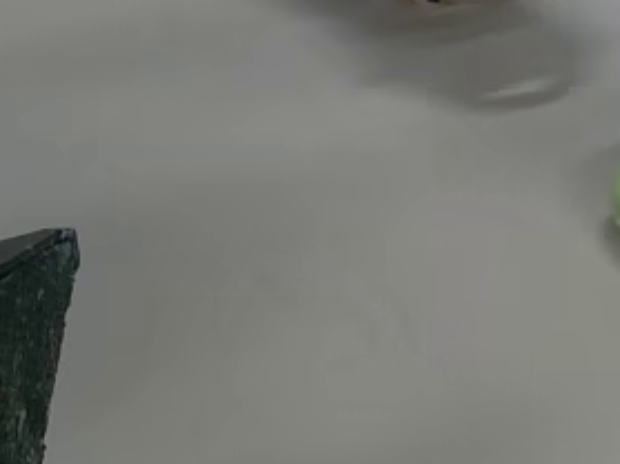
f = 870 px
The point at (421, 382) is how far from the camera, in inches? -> 6.0 in
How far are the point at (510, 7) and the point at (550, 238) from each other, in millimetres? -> 103 mm
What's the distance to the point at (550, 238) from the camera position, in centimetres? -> 18.3 cm
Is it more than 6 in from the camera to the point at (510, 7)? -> yes
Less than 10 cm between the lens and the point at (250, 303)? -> no
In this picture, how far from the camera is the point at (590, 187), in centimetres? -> 19.6 cm
